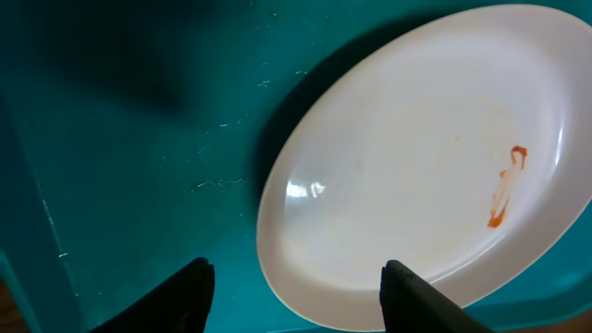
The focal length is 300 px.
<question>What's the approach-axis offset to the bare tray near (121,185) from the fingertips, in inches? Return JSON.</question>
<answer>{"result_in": 1.7}</answer>
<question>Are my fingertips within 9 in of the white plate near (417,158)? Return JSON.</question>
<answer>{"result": true}</answer>
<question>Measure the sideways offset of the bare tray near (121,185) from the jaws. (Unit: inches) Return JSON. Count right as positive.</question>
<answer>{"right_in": -3.0}</answer>
